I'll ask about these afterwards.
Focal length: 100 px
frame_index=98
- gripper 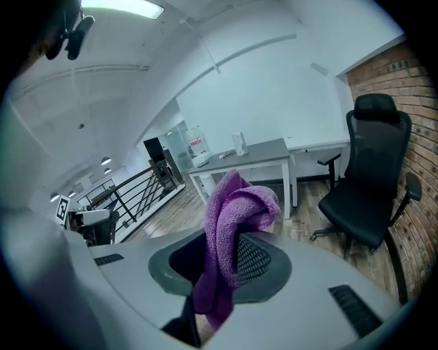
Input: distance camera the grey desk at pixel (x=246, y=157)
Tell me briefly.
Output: About 1.012 metres from the camera.
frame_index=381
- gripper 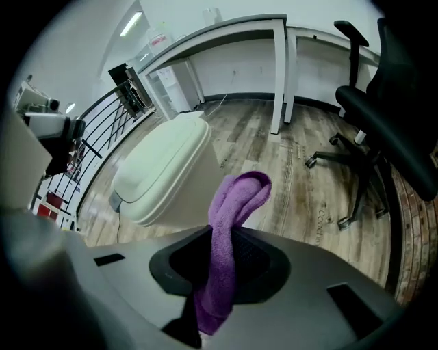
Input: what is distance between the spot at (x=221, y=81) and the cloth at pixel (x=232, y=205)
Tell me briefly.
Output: Around 1.619 metres, point to point.
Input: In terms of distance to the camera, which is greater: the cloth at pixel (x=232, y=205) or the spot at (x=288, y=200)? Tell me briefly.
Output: Farther: the spot at (x=288, y=200)
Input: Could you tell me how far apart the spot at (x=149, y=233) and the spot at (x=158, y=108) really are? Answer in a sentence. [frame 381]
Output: That's roughly 2.866 metres.
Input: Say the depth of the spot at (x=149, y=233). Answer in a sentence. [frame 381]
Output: The depth is 0.514 metres.
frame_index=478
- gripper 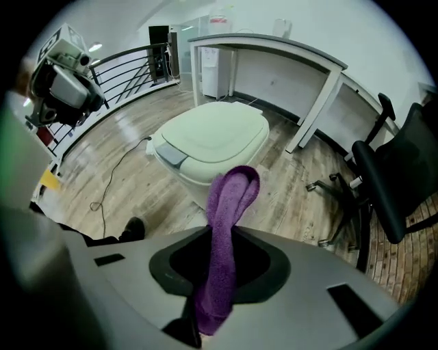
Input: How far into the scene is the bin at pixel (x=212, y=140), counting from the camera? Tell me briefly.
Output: 0.178 metres, roughly.
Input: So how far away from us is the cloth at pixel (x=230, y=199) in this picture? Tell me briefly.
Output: Estimated at 0.107 metres.
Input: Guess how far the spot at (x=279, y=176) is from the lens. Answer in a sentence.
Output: The camera is 0.642 metres from the spot at (x=279, y=176).
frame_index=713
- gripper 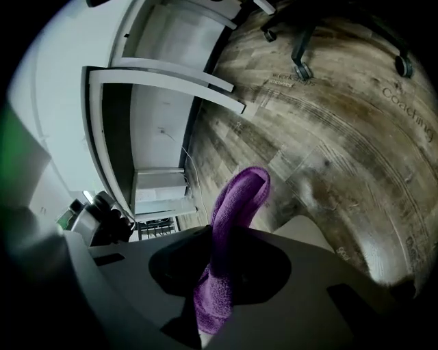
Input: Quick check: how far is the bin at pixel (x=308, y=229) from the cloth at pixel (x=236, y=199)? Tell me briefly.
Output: Just about 0.316 metres.
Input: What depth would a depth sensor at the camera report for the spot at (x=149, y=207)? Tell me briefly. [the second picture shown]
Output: Maybe 0.136 metres.
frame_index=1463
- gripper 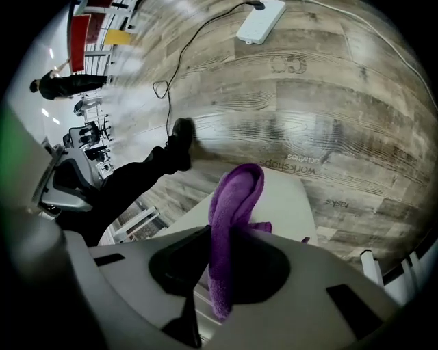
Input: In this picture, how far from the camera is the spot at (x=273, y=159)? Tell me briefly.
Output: Estimated at 0.326 metres.
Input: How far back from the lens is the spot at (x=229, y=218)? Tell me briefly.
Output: About 0.093 metres from the camera.
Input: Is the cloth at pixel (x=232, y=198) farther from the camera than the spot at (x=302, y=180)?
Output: No.
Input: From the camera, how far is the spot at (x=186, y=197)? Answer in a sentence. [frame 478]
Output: It's about 0.536 metres away.
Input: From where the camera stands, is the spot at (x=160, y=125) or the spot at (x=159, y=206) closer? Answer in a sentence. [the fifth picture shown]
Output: The spot at (x=160, y=125) is nearer.
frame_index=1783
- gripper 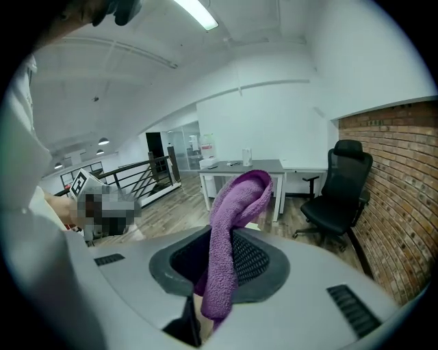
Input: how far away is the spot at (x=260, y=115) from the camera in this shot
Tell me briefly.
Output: 1.598 metres, roughly.
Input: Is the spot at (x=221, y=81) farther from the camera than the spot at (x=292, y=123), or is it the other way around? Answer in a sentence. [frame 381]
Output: It would be the spot at (x=221, y=81).
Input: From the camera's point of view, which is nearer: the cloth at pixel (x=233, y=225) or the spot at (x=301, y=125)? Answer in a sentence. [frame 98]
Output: The cloth at pixel (x=233, y=225) is in front.
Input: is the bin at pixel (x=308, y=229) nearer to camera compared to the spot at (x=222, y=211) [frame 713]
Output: No.
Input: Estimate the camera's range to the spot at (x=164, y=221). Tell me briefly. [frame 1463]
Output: Roughly 1.397 metres.
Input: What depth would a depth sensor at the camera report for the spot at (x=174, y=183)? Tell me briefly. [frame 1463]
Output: Close to 0.738 metres.
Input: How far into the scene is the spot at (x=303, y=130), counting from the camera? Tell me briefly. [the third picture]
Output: 0.589 metres or so.
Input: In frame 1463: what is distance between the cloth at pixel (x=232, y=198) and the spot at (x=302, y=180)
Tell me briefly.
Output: Roughly 0.328 metres in a straight line.
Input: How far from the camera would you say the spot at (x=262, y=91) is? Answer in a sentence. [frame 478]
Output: The spot at (x=262, y=91) sits about 1.119 metres away.
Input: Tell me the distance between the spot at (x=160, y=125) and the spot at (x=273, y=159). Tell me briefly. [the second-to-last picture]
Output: Straight line: 0.658 metres.
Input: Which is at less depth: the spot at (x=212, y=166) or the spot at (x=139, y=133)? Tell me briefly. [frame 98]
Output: The spot at (x=212, y=166), I think.
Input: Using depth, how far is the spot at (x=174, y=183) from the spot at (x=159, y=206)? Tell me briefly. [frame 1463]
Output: Close to 0.772 metres.
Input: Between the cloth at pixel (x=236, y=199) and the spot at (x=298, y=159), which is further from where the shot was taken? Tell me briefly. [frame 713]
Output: The spot at (x=298, y=159).
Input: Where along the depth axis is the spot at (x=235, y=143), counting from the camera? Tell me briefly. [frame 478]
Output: Close to 0.178 metres.
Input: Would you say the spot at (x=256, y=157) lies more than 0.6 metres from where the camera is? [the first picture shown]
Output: Yes.
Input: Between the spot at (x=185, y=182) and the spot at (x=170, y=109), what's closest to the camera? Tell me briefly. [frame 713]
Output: The spot at (x=170, y=109), I think.
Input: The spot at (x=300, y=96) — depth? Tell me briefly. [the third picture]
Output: About 0.859 metres from the camera.
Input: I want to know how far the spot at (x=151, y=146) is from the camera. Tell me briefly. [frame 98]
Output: 4.118 metres, roughly.
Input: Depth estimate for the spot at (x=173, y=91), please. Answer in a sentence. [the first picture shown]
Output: It's about 1.611 metres away.
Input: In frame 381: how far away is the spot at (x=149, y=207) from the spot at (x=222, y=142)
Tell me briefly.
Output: ~0.716 metres
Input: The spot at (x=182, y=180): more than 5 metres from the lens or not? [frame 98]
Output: No.
